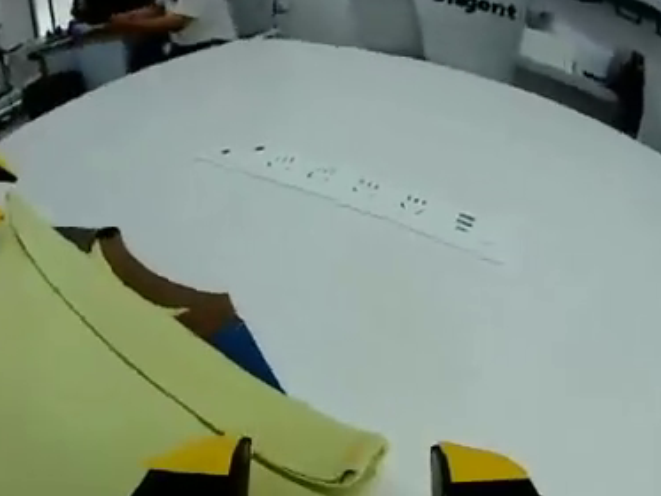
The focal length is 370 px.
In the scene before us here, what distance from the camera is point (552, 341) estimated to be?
0.194 meters

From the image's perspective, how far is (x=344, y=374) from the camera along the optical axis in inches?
6.90

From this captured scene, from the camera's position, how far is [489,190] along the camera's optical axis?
0.320 metres

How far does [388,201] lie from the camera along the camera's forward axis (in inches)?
11.54

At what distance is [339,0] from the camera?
1.943m

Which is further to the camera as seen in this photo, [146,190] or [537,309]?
[146,190]

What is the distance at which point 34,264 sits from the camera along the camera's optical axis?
21.1 centimetres

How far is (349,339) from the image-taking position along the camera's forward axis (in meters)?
0.191

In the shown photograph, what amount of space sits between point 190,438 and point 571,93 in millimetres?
2017

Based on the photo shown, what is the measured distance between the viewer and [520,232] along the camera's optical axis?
0.273 metres

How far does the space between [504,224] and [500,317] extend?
4.10 inches

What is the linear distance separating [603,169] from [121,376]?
57.1cm

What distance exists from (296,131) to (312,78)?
230mm

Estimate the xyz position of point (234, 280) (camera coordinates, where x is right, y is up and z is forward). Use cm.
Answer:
(-5.7, -1.9, 21.9)

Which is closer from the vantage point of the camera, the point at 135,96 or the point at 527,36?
the point at 135,96

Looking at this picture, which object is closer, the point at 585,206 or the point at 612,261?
the point at 612,261

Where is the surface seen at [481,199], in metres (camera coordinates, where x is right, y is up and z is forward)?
(0.131, 0.044, 0.306)

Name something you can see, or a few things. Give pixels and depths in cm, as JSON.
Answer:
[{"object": "template", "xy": [188, 319], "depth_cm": 18.7}, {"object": "yellow garment", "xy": [45, 379], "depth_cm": 14.6}]
